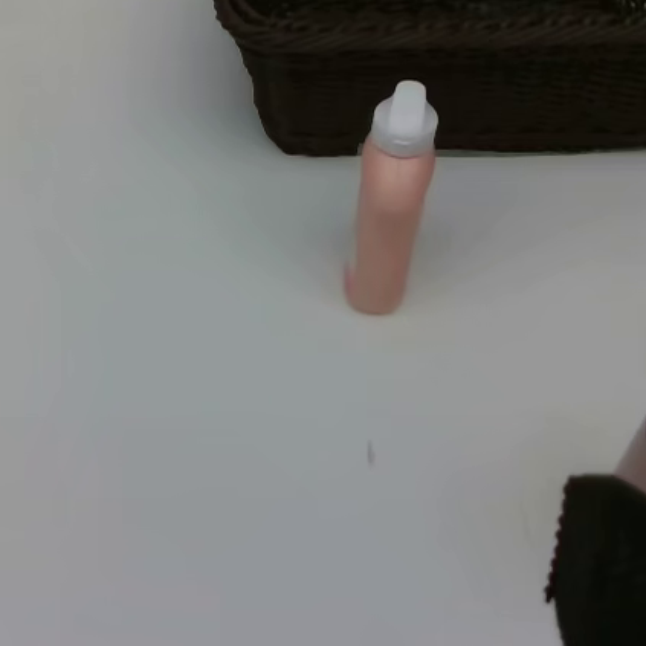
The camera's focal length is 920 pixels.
1. Determine the lateral and vertical displacement of the end effector required to align it with the dark basket at pixel (465, 35) in the gripper's own frame. (in centimetres) Round it.
Right by 12 centimetres, up by 1 centimetre.
2. You're trying to reach the pink bottle at pixel (393, 202). Move left or right?
Right.
3. What's the remaining forward stroke to the pink bottle at pixel (393, 202) in centimetres? Round it.
29 centimetres.
4. How far must you still advance to be level with the dark basket at pixel (465, 35) in centimetres? Round it.
37 centimetres.
